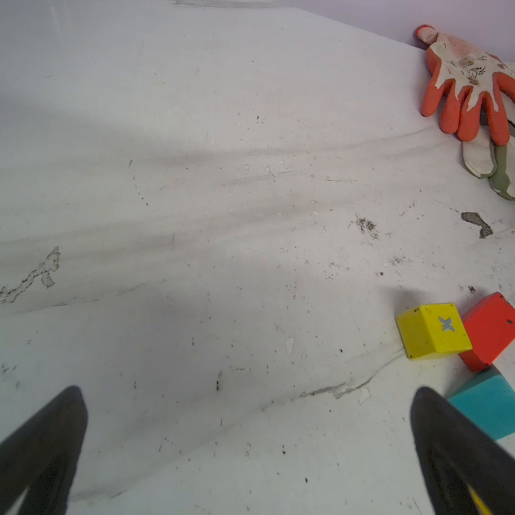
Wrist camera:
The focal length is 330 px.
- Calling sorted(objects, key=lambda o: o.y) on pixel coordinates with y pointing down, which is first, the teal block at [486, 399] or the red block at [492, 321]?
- the red block
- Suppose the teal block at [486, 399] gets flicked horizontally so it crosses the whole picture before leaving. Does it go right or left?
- left
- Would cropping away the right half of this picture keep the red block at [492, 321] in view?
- no
